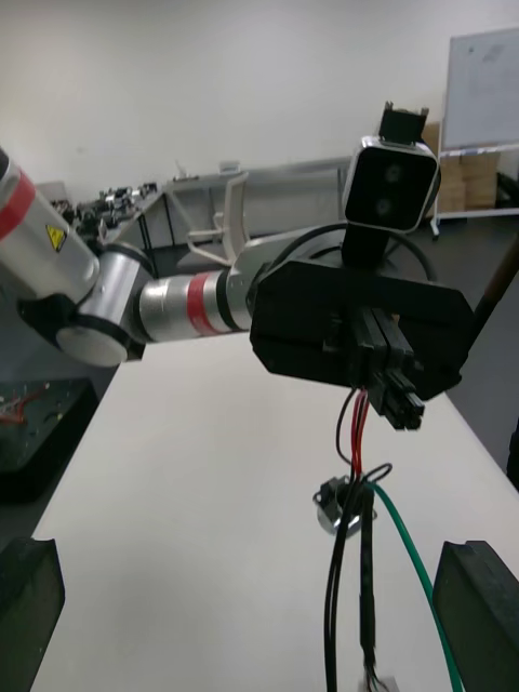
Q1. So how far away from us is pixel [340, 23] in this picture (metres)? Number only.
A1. 4.211

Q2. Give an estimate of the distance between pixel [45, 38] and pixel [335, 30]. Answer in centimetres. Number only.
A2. 288.8

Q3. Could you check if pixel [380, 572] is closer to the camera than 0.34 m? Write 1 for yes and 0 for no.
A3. 0

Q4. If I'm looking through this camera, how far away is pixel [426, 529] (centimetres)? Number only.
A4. 57.4

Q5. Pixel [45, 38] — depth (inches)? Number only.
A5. 163.9

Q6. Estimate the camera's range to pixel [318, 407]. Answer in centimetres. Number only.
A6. 85.1

